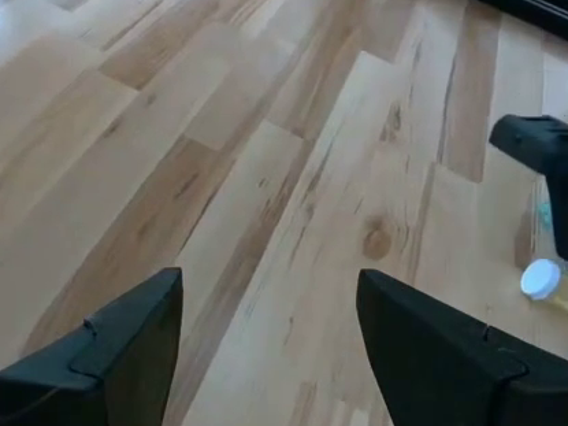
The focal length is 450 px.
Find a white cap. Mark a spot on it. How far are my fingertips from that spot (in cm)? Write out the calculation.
Where the fingertips would meet: pixel (279, 291), depth ≈ 11.0 cm
White cap: pixel (541, 277), depth ≈ 29.1 cm
Ahead = object depth − fingertip depth = 29.1 − 11.0 = 18.1 cm
Right of the fingertips ≈ 19.0 cm
Down from the fingertips ≈ 2.3 cm
Total distance = √(ahead² + right² + down²) = √(18.1² + 19.0² + 2.3²) = 26.3 cm
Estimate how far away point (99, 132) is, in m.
0.30
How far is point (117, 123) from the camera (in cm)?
30.5
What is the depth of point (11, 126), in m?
0.28
